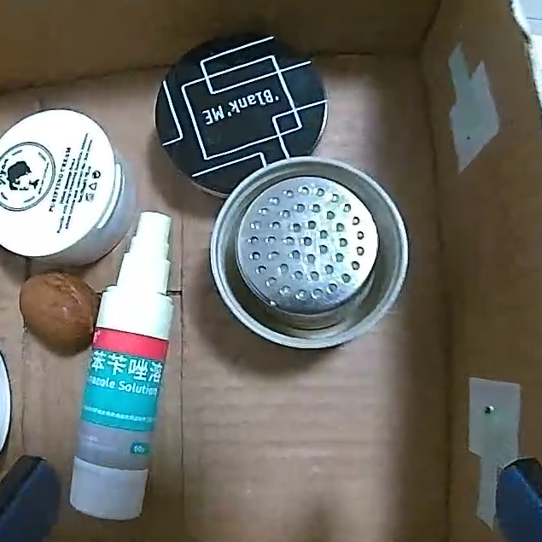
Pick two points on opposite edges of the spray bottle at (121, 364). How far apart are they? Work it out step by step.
Real size ~ 3.5 cm
Edges: (90, 360), (164, 371)
Size in the image = sqrt((164 - 90)**2 + (371 - 360)**2) = 75 px
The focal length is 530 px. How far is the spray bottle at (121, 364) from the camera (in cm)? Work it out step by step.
Depth = focal length * real size / size in the image = 530 * 3.5 / 75 = 24.7 cm
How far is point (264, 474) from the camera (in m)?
0.248
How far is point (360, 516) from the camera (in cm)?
24.4
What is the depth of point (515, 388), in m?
0.167
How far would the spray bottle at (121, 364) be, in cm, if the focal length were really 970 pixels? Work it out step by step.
Depth = focal length * real size / size in the image = 970 * 3.5 / 75 = 45.3 cm
